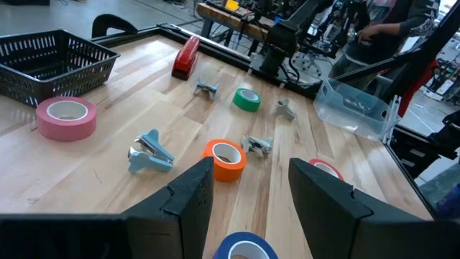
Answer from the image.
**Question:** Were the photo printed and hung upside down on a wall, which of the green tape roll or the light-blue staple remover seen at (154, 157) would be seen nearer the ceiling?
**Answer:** the light-blue staple remover

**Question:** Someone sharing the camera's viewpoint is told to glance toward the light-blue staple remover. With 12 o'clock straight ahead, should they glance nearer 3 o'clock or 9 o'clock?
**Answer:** 9 o'clock

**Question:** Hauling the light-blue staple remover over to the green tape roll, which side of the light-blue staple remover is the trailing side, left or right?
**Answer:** left

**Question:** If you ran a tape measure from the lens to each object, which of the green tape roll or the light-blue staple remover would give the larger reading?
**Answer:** the green tape roll

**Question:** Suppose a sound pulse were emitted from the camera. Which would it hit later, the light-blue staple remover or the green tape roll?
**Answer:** the green tape roll

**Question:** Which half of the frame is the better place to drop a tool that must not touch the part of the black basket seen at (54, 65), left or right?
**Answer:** right

